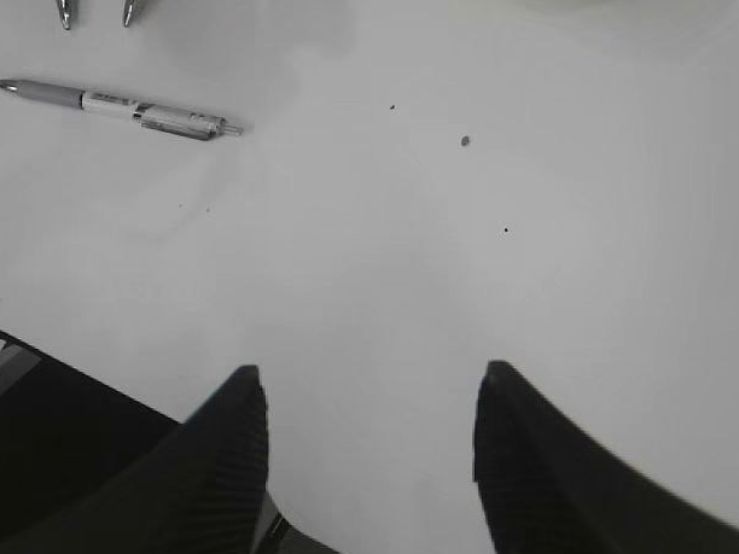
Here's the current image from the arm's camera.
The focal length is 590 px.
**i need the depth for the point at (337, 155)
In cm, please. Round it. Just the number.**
37

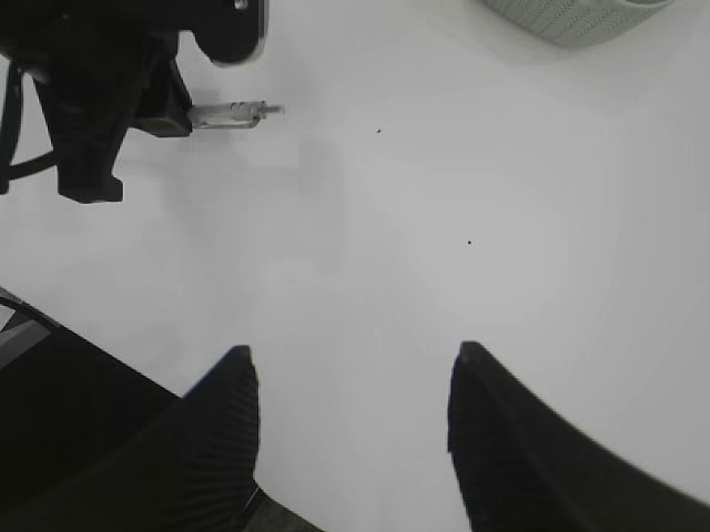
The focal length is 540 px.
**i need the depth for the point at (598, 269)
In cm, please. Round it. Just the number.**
39

